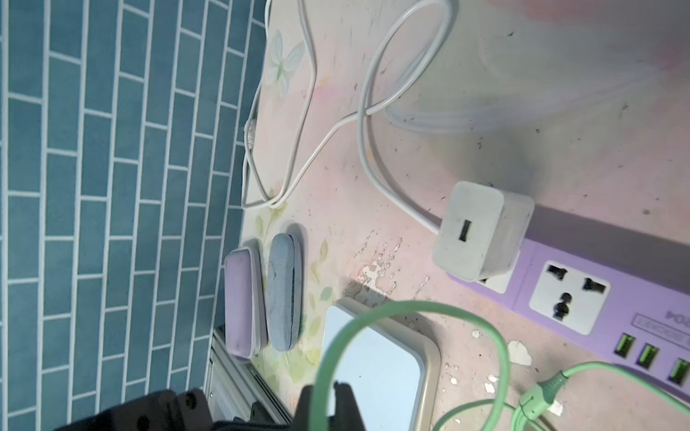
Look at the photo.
[request] At what distance from the camera does the power strip @ (637, 297) appear?
[a] 19cm
[b] 12cm
[reply] [a]
[request] the depth at the purple case @ (239, 303)?
[a] 52cm
[b] 81cm
[reply] [a]
[request] I'd like the distance from the camera to the white adapter @ (480, 231).
[a] 10cm
[b] 19cm
[reply] [b]
[request] Estimate the true distance between the blue-grey case @ (283, 289) and the purple case @ (239, 303).
[a] 14cm
[b] 4cm
[c] 8cm
[reply] [a]
[request] Pixel (479, 365) closer than the blue-grey case @ (283, 289)?
[a] No
[b] Yes
[reply] [b]
[request] What distance is pixel (280, 304) from the camera at?
[a] 43cm
[b] 451cm
[c] 206cm
[d] 94cm
[reply] [a]
[request] How far from the camera would you say pixel (7, 13) is?
[a] 18cm
[b] 25cm
[c] 53cm
[d] 37cm
[reply] [d]
[request] Quick one: pixel (477, 429) or pixel (341, 292), which is farther out from the camera?
[a] pixel (477, 429)
[b] pixel (341, 292)
[reply] [b]
